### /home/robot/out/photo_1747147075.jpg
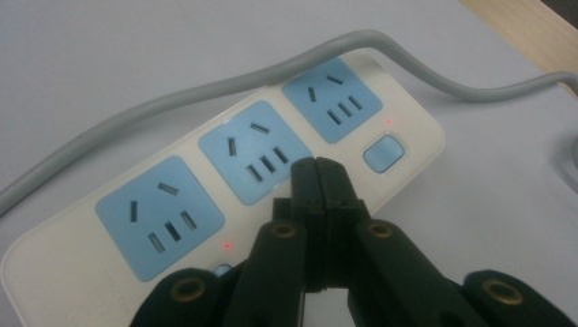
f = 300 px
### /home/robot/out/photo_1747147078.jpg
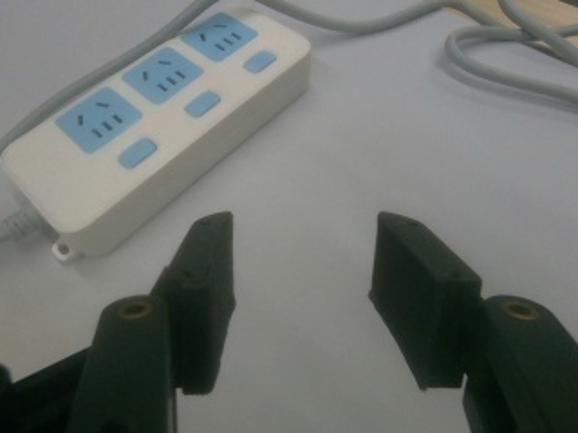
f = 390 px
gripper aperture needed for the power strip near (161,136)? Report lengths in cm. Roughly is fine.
7 centimeters

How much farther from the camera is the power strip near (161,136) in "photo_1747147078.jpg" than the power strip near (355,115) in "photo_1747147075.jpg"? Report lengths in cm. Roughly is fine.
6 centimeters

